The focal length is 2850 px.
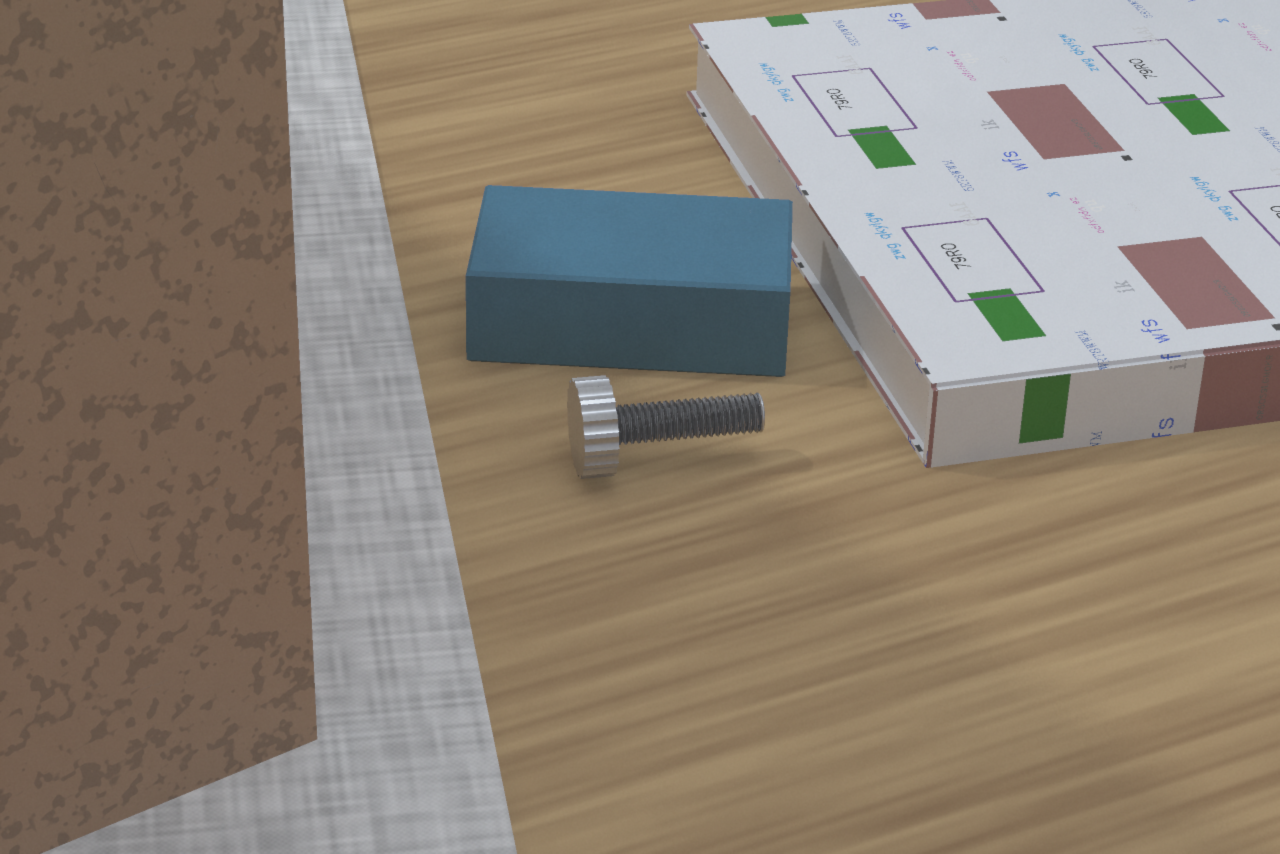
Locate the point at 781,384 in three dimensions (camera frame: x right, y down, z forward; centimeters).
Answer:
(2.8, -0.9, 57.3)

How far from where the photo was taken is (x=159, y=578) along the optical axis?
435 mm

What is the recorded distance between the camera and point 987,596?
0.51 m

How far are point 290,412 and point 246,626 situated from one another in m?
0.04

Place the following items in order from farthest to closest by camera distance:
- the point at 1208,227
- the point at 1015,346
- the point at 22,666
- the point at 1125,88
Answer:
the point at 1125,88 > the point at 1208,227 > the point at 1015,346 > the point at 22,666

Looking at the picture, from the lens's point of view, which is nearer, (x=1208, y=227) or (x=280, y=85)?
(x=280, y=85)

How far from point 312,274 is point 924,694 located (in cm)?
18.1

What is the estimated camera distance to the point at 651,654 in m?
0.50

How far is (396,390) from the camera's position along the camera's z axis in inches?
22.19

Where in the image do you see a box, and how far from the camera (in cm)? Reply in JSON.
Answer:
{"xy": [630, 281], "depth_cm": 56.5}

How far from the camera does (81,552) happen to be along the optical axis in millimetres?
423

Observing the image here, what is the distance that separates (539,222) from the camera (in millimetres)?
583

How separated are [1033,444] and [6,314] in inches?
8.96

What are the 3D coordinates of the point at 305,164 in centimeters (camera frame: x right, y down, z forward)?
(-7.6, -5.9, 64.4)

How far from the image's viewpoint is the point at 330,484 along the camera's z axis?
535mm

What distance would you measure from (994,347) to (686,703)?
0.11m

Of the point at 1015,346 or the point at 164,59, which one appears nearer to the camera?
the point at 164,59

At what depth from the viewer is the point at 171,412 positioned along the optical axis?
1.382 feet
